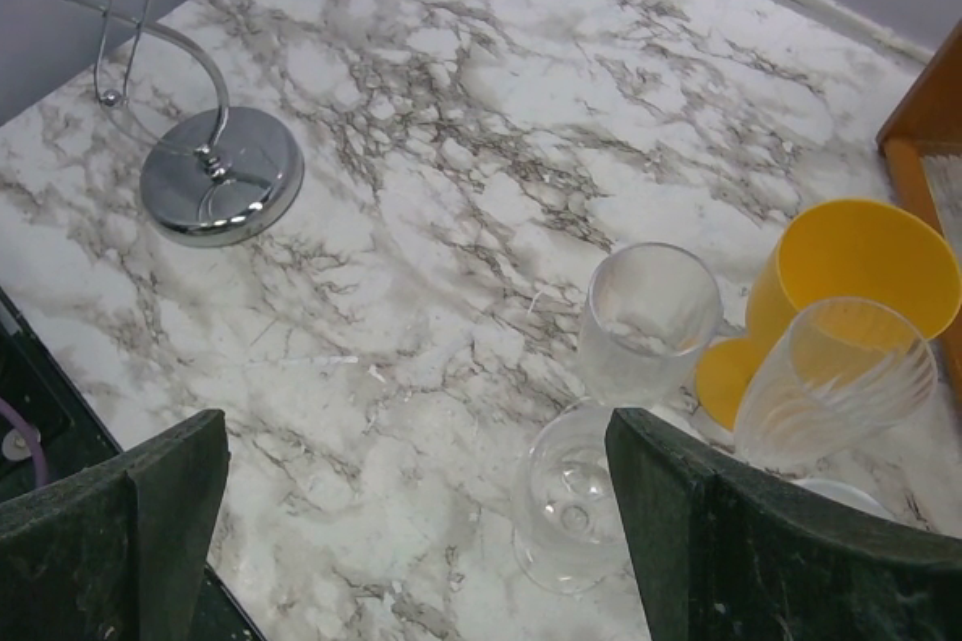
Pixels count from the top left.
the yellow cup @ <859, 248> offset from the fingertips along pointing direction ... 6.2 in
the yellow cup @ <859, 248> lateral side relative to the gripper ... Right
